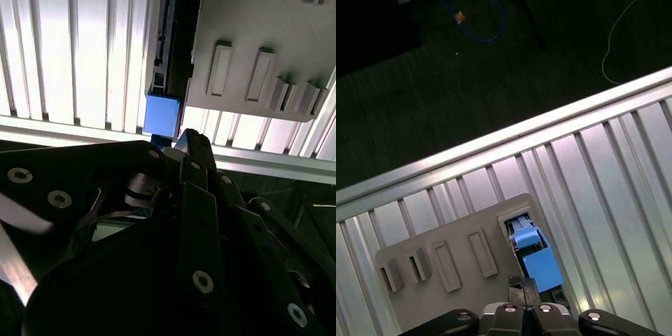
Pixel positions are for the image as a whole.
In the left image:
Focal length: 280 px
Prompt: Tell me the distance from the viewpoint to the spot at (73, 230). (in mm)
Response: 74 millimeters

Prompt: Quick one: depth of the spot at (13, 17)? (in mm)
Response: 292 millimeters

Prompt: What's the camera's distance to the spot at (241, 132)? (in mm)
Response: 355 millimeters

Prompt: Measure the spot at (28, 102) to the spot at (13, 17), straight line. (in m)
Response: 0.096 meters

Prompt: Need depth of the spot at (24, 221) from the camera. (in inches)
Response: 2.7 inches

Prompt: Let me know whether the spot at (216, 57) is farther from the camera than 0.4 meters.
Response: no

